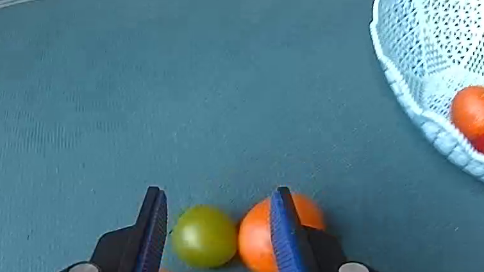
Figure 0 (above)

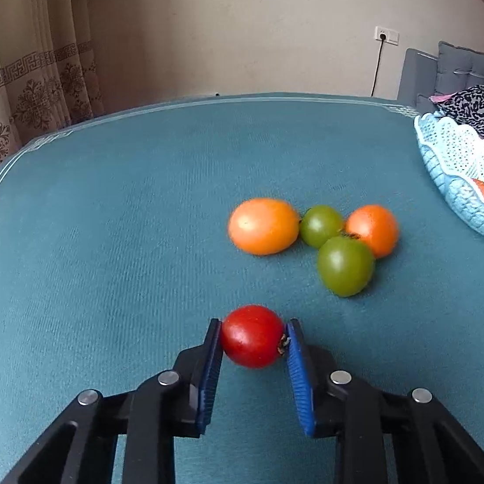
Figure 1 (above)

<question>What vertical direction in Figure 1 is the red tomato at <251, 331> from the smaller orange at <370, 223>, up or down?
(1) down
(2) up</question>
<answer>(1)</answer>
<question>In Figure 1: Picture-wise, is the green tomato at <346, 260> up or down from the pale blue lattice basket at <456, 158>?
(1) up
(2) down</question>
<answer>(2)</answer>
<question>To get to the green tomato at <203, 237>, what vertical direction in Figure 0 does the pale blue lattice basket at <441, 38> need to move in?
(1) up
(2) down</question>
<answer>(2)</answer>
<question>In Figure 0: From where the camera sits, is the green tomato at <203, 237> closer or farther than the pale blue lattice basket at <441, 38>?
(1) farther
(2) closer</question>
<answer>(2)</answer>
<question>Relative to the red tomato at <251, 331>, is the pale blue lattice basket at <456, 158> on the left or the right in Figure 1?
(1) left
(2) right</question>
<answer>(2)</answer>
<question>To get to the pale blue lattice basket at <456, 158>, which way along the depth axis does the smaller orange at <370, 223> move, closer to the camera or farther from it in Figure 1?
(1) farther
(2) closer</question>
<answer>(1)</answer>
